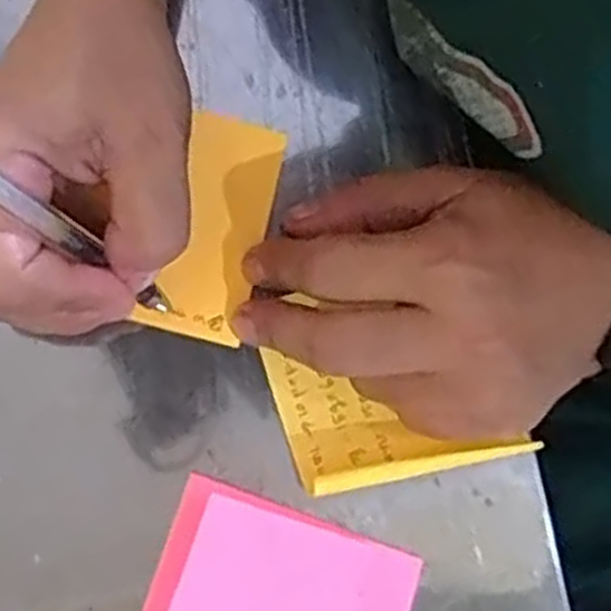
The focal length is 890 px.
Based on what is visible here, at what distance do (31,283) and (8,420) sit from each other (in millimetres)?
74

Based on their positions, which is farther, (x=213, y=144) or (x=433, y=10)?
(x=213, y=144)

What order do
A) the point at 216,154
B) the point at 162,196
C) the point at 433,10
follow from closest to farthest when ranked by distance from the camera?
the point at 162,196 < the point at 433,10 < the point at 216,154

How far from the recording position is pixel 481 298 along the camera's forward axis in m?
0.265

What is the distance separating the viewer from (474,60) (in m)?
0.264

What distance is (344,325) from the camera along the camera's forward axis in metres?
0.265

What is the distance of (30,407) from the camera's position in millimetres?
293

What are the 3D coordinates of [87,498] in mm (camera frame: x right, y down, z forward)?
(-70, 61, 293)

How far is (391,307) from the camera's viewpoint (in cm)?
26.3

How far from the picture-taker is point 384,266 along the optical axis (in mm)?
264

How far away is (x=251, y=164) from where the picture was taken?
307 mm

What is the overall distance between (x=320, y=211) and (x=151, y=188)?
71 mm

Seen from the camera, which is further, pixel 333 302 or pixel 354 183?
pixel 354 183

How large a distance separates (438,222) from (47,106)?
0.117 metres

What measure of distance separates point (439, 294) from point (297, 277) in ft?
0.139

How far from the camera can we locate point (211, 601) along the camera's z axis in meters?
0.270

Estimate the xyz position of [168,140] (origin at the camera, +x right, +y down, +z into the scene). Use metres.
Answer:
(-0.038, -0.046, 0.245)

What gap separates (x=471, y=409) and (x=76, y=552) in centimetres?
13.0

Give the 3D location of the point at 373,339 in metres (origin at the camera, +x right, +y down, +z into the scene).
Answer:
(0.019, 0.009, 0.265)

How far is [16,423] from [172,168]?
0.348 ft

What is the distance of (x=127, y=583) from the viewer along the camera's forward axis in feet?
0.951

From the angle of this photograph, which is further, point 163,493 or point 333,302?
point 163,493

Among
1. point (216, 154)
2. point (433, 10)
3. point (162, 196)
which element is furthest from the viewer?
point (216, 154)
